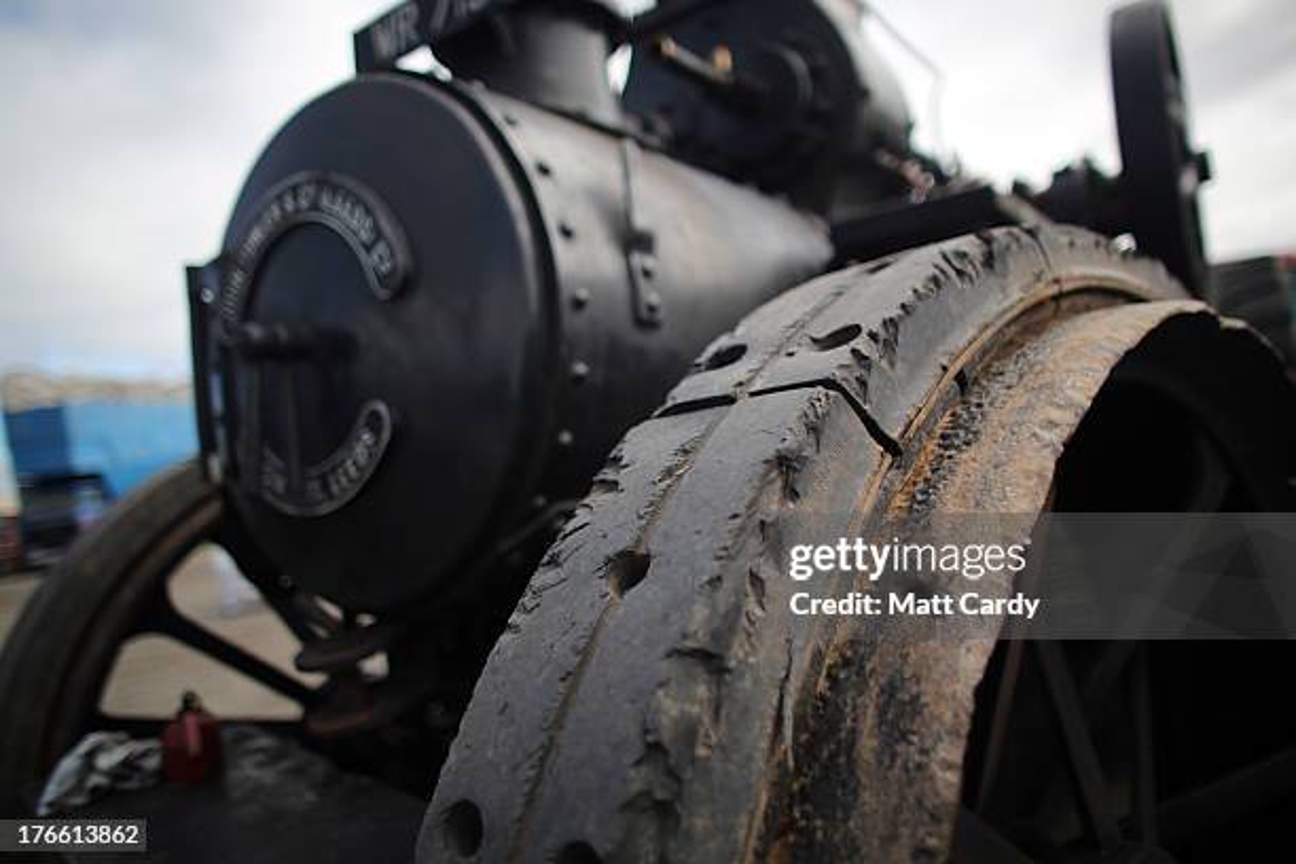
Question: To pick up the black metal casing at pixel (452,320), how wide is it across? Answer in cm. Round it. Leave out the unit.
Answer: 84

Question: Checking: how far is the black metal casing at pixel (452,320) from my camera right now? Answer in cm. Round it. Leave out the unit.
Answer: 191

